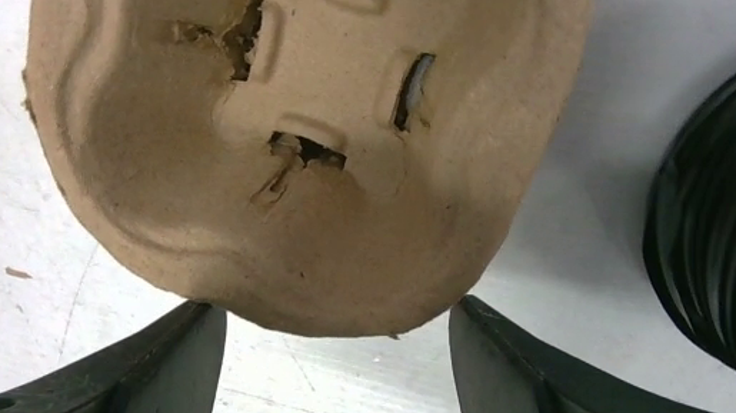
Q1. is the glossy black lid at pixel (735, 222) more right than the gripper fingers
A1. yes

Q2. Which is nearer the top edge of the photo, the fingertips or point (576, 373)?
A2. the fingertips

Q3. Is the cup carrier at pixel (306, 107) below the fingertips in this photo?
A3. no

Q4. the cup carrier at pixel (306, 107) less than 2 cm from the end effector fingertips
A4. no

